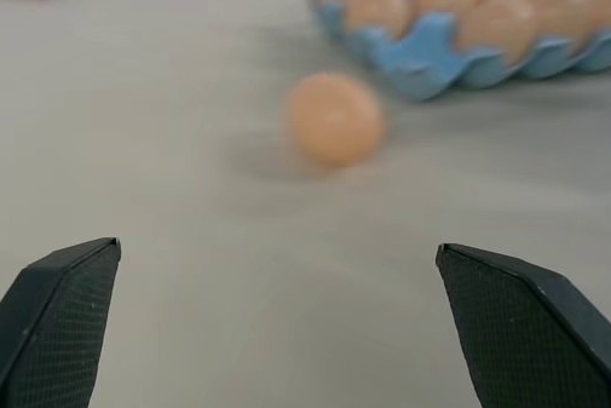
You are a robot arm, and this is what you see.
Question: Check whether the width of the egg at (x=333, y=119) is under 10 cm. (Y/N)
Answer: Y

